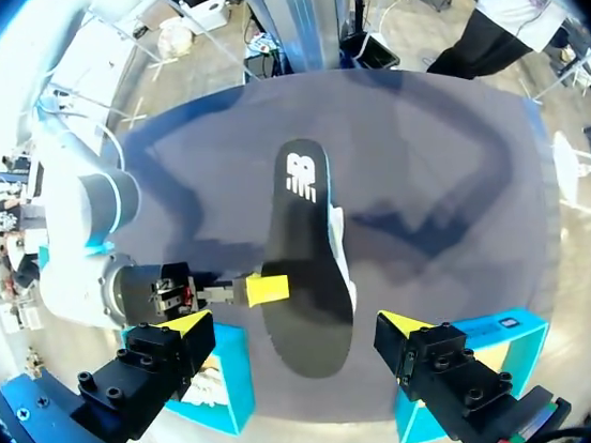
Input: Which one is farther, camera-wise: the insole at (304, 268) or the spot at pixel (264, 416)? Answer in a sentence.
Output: Ranking the insole at (304, 268) and the spot at pixel (264, 416) by depth, the farther comes out as the spot at pixel (264, 416).
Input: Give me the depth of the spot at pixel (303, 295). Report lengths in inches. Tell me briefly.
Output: The spot at pixel (303, 295) sits 8.0 inches from the camera.
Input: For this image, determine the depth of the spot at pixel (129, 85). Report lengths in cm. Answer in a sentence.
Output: The distance from the camera to the spot at pixel (129, 85) is 168.6 centimeters.
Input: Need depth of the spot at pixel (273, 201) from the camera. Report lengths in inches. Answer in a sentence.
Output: The camera sees the spot at pixel (273, 201) at a depth of 8.9 inches.
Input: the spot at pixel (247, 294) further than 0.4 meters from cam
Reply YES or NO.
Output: NO
